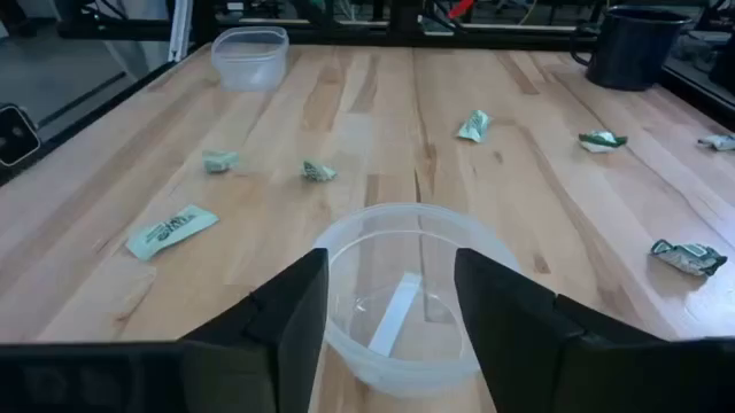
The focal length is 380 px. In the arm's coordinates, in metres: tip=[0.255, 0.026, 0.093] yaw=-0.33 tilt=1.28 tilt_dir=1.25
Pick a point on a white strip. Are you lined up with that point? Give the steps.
White strip: at (392, 322)
Spot straight below the gripper: below the image
Gap right in the image ~ 0.001 m
Gap up in the image ~ 0.061 m
Image right, in the arm's axes = (cos(yaw), sin(yaw)) = (cos(-0.33), sin(-0.33)) = (0.946, -0.324)
Image up, in the arm's axes = (-sin(yaw), cos(yaw)) = (0.324, 0.946)
Move = gap right * image right + gap up * image up = 0.001 * (0.946, -0.324) + 0.061 * (0.324, 0.946) = (0.021, 0.057) m
Target = tip + move = (0.255, 0.026) + (0.021, 0.057) = (0.276, 0.083) m
Length of the move = sqrt(0.021**2 + 0.057**2) = 0.061 m
Lined up (within 0.02 m)? 0.061 >= 0.02, so no
